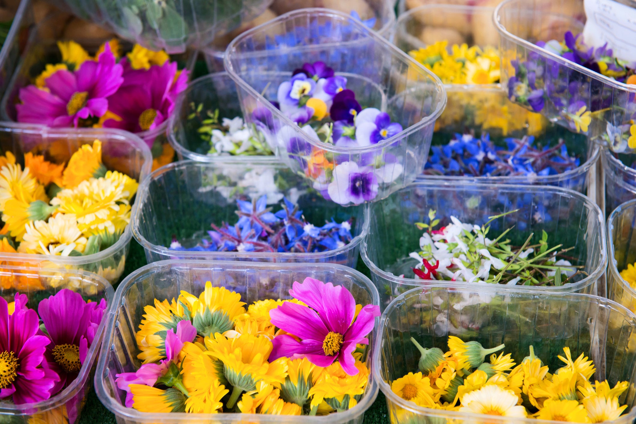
- Roughly how far is the clear plastic container located at 477,209 from the magenta cosmos flower located at 322,325 in the actual scene?
- approx 7.5 in
- Roughly how far is the yellow daisy-like flower located at 53,236 from the plastic container rim located at 505,287 in the actual scene?
- approx 13.3 in
- Guess the length of the clear plastic container located at 477,209.
- Maybe 7.2 in.
- Tell me the width of the magenta cosmos flower located at 322,325 in the real world.
- 2.6 in wide.
- Given the clear plastic container located at 477,209 and the plastic container rim located at 505,287, return the one farther from the camera.
- I'd go with the clear plastic container.
- What distance separates the magenta cosmos flower located at 322,325 from the camera?
- Around 22.9 in.
- What would a ruler say the plastic container rim located at 505,287 is, lengthwise?
- I'd put the plastic container rim located at 505,287 at 6.8 in.
